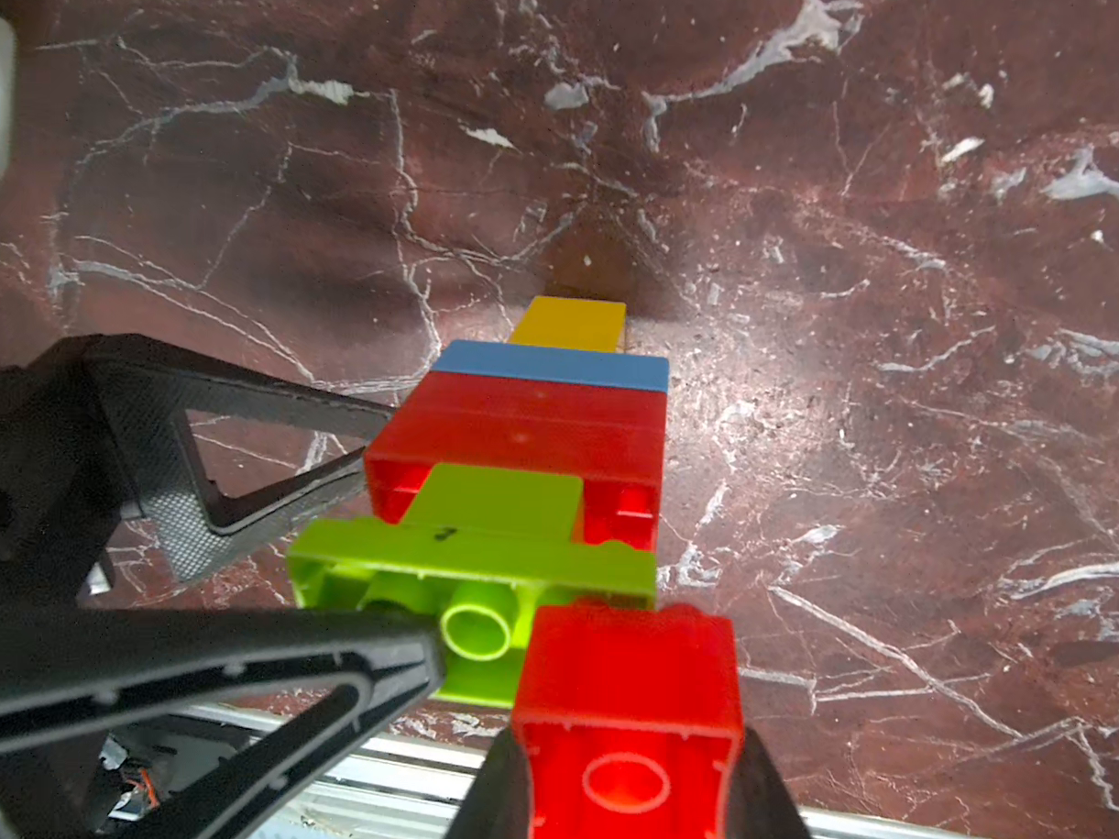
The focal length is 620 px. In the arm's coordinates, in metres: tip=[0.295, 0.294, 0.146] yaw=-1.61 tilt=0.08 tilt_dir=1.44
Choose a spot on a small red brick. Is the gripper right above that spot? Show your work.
Small red brick: at (628, 684)
Going straight down, the gripper lands at: (627, 755)
Offset right in the picture ~ 0.000 m
Offset up in the picture ~ 0.014 m
Picture right, in the arm's axes = (cos(yaw), sin(yaw)) = (cos(-1.61), sin(-1.61)) = (-0.039, -0.999)
Picture up, in the arm's axes = (-sin(yaw), cos(yaw)) = (0.999, -0.039)
Move = offset right * picture right + offset up * picture up = 0.000 * (-0.039, -0.999) + 0.014 * (0.999, -0.039) = (0.014, -0.001) m
Target = tip + move = (0.295, 0.294) + (0.014, -0.001) = (0.309, 0.293) m
Distance to move = sqrt(0.014**2 + (-0.001)**2) = 0.014 m
Lined up (within 0.02 m)? 0.014 < 0.02, so yes
